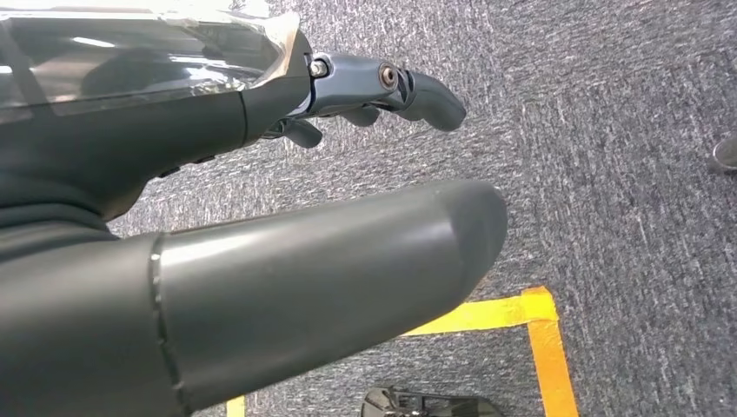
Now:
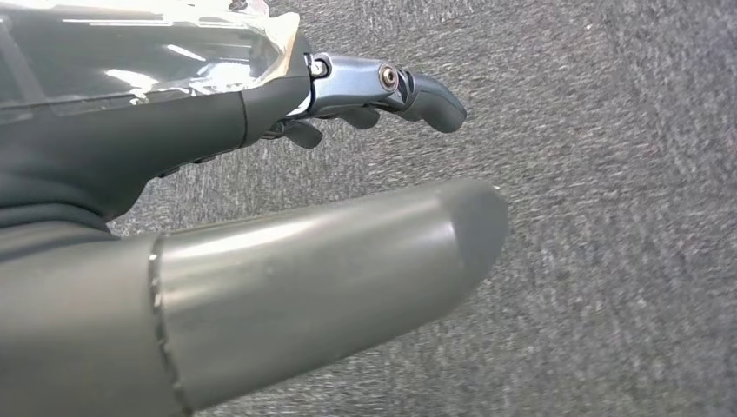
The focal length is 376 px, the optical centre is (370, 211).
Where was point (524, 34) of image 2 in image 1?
out of view
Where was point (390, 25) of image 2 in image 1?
out of view
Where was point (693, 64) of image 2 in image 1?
out of view
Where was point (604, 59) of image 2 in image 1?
out of view
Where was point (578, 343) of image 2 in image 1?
[577, 276]
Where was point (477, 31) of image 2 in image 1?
out of view
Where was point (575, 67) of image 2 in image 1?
out of view
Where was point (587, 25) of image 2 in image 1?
out of view
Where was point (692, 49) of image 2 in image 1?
out of view
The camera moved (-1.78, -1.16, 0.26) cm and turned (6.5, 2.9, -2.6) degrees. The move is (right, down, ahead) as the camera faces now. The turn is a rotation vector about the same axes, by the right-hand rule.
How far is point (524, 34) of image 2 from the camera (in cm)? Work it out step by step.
Match in image 1: out of view, so can't triangulate
Estimated depth ≈ 38.7 cm
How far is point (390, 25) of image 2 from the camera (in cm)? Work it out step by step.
Match in image 1: out of view, so can't triangulate
Estimated depth ≈ 43.6 cm
